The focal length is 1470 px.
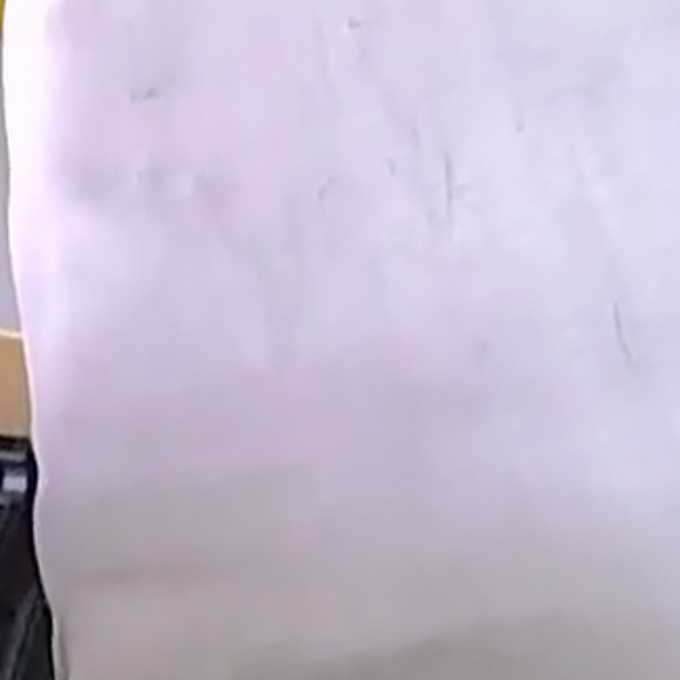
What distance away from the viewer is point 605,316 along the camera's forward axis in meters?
0.329

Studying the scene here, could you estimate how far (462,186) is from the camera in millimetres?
347

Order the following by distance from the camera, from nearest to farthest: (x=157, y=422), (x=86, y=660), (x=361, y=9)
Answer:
(x=86, y=660), (x=157, y=422), (x=361, y=9)

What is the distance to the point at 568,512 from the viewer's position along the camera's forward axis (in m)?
0.297

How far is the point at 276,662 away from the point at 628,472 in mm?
85

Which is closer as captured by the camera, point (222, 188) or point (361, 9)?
point (222, 188)

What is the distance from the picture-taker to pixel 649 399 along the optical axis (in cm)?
31.9

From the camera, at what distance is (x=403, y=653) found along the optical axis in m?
0.271

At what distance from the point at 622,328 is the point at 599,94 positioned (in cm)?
6.8

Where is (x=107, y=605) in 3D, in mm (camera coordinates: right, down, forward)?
(-44, 50, 277)

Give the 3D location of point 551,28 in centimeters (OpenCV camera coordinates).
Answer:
(5.4, -8.0, 37.7)

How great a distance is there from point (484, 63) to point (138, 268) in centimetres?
10.7

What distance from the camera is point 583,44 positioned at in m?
0.375

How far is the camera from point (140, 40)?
1.181ft

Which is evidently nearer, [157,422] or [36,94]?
[157,422]

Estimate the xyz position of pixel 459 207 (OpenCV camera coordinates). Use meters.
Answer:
(0.028, -0.031, 0.343)

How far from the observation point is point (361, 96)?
0.355m

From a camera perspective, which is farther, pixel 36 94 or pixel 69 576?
pixel 36 94

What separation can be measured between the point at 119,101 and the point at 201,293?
0.057 m

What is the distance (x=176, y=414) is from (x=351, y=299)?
4.8 cm

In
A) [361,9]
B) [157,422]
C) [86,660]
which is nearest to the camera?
[86,660]

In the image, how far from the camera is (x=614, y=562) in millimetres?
291
